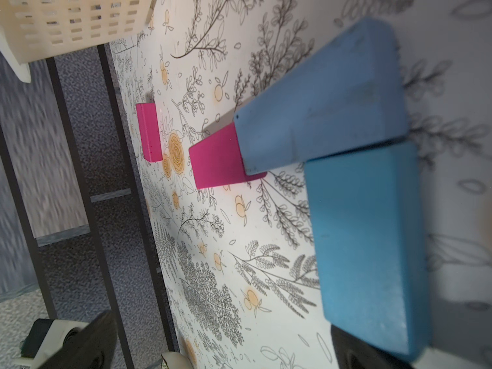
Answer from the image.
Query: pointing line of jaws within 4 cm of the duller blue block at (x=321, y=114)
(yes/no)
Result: No
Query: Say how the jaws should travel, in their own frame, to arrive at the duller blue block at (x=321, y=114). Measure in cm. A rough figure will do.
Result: 3 cm right, 8 cm up, 1 cm forward
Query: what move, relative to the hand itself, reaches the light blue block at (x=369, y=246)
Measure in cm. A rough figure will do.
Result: 5 cm right, 4 cm up, 1 cm back
